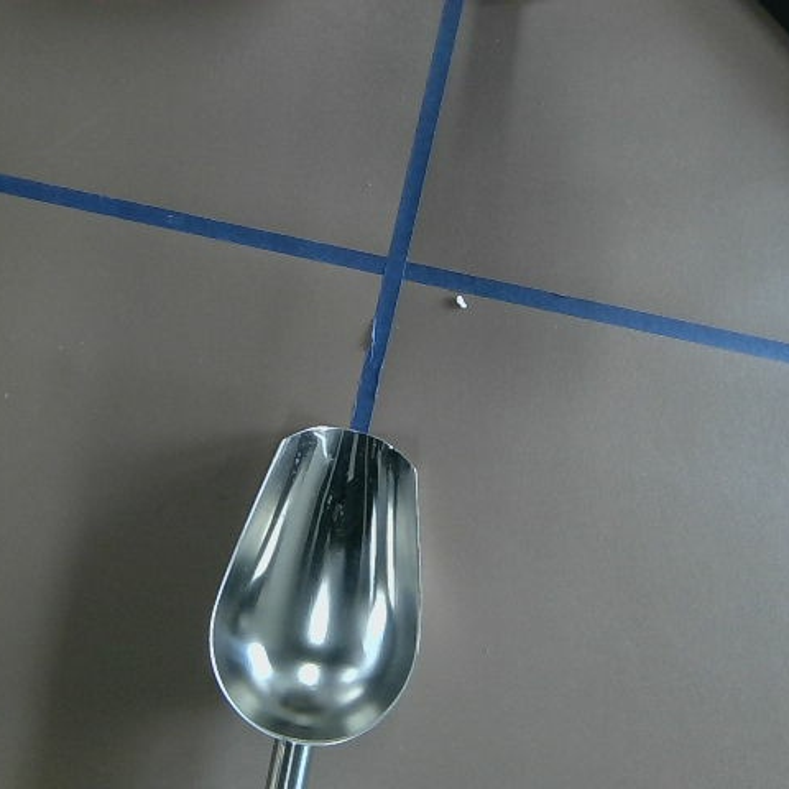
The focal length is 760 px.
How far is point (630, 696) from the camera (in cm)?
39.4
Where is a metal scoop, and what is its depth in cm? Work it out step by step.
Location: (316, 617)
Edge pixels: (314, 428), (314, 743)
Size in the image = 743 - 428 = 315 px
True size ≈ 14.9 cm
Depth = focal length · true size / size in the image = 760 · 14.9 / 315 = 35.9 cm
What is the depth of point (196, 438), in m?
0.400
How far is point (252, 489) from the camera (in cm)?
39.9
